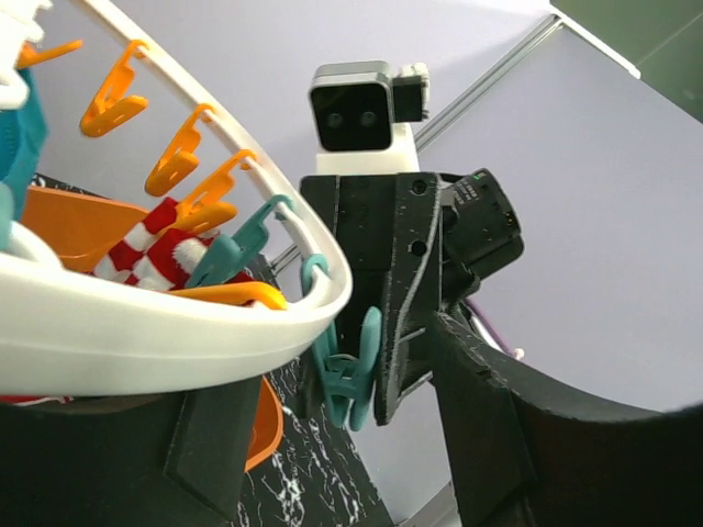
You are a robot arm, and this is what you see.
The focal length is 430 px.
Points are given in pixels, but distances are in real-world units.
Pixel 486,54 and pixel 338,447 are 954 mm apart.
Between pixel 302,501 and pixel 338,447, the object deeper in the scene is pixel 338,447.
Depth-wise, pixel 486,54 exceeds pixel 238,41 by 284 mm.
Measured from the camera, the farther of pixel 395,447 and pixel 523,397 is pixel 395,447.
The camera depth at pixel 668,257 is 800 mm.
